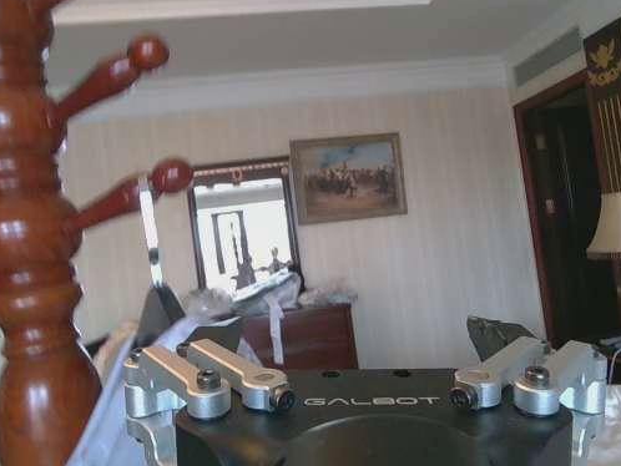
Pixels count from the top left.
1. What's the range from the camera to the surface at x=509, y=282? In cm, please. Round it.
373 centimetres
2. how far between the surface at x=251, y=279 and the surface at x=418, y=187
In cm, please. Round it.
141 centimetres
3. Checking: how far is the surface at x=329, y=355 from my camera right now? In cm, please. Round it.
305 centimetres
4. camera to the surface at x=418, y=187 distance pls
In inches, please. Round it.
144 inches
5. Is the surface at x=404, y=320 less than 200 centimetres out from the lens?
nope
